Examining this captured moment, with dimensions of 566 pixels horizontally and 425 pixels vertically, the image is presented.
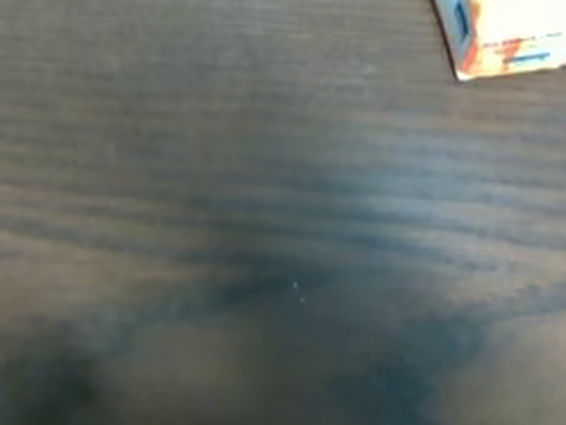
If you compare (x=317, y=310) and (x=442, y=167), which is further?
(x=442, y=167)

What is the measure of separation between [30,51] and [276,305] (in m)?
0.112

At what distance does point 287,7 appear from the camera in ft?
0.787

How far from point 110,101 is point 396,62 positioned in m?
0.089

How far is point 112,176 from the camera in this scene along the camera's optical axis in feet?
0.692

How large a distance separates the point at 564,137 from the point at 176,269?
0.121 m

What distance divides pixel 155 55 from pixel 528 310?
0.433 feet

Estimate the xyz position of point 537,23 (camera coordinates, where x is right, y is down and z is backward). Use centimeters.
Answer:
(7.1, -5.3, -21.3)

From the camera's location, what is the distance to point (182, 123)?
219mm

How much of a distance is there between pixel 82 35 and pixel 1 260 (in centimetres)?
7.8

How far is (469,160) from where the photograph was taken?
0.221 meters

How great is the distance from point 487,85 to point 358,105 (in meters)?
0.041

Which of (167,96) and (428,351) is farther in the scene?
(167,96)

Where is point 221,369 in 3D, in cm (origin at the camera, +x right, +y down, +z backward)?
(-1.6, 4.1, -19.0)

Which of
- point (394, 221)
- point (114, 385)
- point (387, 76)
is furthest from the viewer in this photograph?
point (387, 76)

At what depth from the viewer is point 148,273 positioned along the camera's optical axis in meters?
0.199

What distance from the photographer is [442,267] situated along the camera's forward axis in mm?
206

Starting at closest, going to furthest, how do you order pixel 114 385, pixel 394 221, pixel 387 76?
1. pixel 114 385
2. pixel 394 221
3. pixel 387 76

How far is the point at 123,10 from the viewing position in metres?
0.236

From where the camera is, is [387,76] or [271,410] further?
[387,76]

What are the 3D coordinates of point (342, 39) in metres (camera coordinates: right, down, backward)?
(0.018, -0.054, -0.236)

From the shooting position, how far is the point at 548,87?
0.233m

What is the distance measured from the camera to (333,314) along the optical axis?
19.8 centimetres
